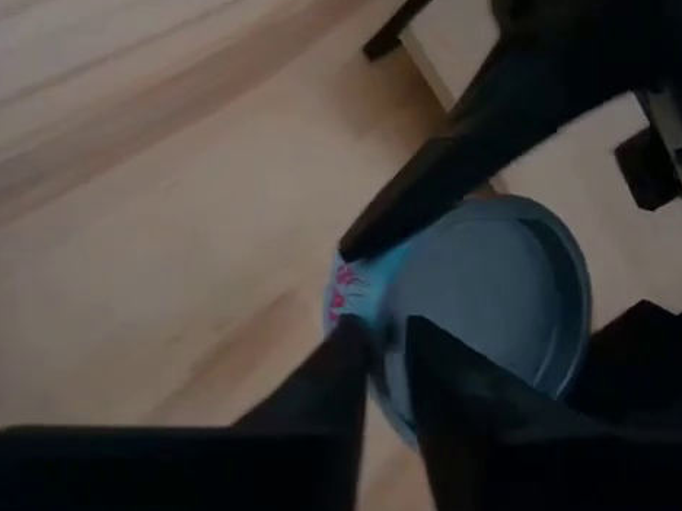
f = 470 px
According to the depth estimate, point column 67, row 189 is 23.8 cm from the camera.
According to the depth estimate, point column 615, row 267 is 36.8 cm from the camera.
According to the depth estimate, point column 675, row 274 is 41.0 cm from the camera.
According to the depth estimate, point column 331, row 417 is 6.1 cm from the camera.
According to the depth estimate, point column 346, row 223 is 30.9 cm from the camera.
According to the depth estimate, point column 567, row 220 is 34.7 cm from the camera.
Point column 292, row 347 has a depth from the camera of 28.1 cm.
